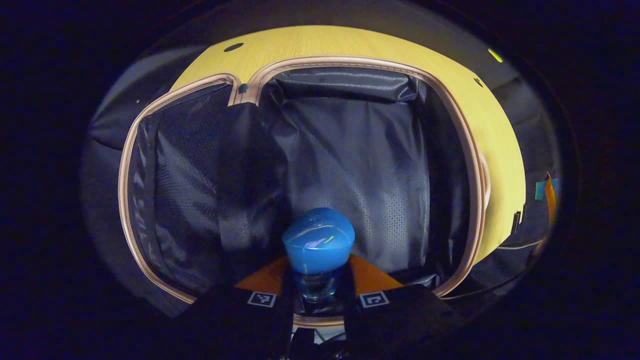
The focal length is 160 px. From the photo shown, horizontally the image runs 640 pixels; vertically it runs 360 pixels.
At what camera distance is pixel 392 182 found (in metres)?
0.195

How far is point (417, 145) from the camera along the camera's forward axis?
20.1 cm

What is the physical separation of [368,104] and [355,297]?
0.242 meters

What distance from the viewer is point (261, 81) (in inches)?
5.49

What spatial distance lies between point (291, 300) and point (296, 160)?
0.161 m

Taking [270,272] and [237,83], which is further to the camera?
[237,83]

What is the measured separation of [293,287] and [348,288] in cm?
3.6

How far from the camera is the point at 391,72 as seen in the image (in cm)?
14.6

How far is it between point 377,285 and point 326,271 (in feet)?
0.122

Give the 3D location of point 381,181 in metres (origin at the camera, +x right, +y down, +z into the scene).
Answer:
(0.073, -0.003, 0.193)

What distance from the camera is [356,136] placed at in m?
0.195

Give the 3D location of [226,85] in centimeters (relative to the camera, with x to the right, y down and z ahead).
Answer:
(-12.7, -14.5, 14.3)

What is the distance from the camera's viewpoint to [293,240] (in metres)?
0.091

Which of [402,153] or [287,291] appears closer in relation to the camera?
[287,291]

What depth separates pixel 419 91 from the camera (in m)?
0.166

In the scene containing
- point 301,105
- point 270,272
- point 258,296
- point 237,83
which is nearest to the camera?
point 258,296

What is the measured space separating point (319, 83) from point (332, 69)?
27mm

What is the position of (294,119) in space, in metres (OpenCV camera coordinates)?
(-0.037, -0.093, 0.191)

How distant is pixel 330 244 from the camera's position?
0.091 meters

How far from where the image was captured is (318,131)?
0.630 feet

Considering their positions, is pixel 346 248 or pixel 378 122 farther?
pixel 378 122

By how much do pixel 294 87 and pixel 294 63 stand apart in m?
0.041

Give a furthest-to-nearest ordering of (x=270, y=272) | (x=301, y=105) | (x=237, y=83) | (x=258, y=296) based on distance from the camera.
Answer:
(x=301, y=105), (x=237, y=83), (x=270, y=272), (x=258, y=296)
